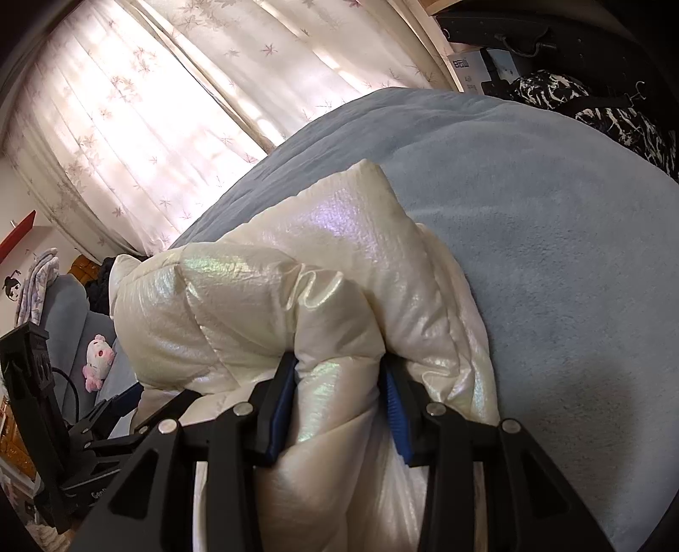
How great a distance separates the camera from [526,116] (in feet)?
0.66

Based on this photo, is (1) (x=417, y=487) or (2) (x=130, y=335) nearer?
(1) (x=417, y=487)

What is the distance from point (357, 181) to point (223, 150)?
1.18m

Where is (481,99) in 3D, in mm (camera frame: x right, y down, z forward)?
(229, -315, 289)

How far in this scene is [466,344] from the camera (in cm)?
9.8

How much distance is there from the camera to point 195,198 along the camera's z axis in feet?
3.62

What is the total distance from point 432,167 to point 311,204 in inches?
7.09

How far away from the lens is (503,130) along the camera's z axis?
209mm

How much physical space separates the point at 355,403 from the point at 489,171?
21.4 cm

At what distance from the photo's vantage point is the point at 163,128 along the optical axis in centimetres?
81.2

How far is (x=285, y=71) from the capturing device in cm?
73.6

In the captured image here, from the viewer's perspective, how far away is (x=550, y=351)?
8.9 centimetres

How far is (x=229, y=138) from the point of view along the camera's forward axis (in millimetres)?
941

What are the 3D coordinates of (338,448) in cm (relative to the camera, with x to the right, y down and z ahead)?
(-0.1, 4.9, 7.1)

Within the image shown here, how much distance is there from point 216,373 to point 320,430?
0.07 m

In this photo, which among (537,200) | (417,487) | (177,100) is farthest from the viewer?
(177,100)

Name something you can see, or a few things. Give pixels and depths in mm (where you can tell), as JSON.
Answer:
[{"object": "bed", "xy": [551, 255], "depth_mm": 112}, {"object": "pink plush toy", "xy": [98, 356]}]

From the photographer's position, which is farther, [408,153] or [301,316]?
[408,153]
